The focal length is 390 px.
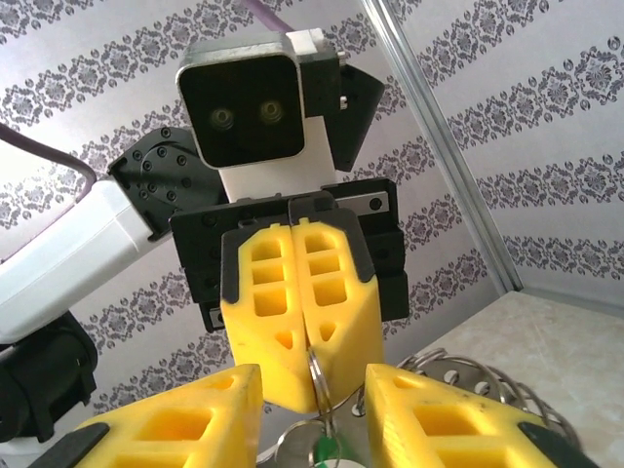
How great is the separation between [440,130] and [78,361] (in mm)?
722

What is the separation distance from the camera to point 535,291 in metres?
0.769

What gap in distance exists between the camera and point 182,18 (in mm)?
692

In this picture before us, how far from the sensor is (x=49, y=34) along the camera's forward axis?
2.138 feet

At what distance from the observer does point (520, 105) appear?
59.0 cm

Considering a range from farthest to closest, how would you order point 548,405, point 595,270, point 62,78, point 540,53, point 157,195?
point 62,78
point 595,270
point 540,53
point 548,405
point 157,195

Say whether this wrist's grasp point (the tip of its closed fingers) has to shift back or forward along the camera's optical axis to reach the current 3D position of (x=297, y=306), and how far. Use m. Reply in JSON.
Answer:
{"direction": "forward", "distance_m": 0.024}

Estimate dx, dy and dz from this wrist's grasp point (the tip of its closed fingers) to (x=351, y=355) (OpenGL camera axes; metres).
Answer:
(0.011, 0.002, -0.017)

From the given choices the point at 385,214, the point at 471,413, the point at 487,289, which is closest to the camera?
the point at 471,413

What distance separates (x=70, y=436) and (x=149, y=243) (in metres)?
0.217

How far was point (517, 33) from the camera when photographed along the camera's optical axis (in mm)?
531

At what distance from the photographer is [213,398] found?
2.87 inches

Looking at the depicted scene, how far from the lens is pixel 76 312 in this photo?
681mm

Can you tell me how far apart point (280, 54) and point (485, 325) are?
2.373 ft

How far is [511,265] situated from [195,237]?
31.79 inches

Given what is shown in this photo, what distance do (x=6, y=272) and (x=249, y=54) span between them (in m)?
0.271

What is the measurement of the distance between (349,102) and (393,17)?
64.7 cm

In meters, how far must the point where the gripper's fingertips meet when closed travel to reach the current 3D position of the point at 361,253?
0.051

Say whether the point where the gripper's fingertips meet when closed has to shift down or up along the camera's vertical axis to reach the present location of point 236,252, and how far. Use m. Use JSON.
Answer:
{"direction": "up", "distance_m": 0.030}

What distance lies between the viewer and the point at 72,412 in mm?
359

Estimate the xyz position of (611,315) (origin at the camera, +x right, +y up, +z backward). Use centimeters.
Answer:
(46.5, -12.0, -58.8)

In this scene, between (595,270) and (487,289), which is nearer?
(595,270)

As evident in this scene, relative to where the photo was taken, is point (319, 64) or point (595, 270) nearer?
point (319, 64)

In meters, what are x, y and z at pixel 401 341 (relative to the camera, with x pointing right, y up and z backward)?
(0.187, -0.218, -0.807)

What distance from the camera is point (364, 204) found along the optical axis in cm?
17.8

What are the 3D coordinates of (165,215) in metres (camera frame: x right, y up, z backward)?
(-0.095, 0.014, -0.247)

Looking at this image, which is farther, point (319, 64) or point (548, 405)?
point (548, 405)
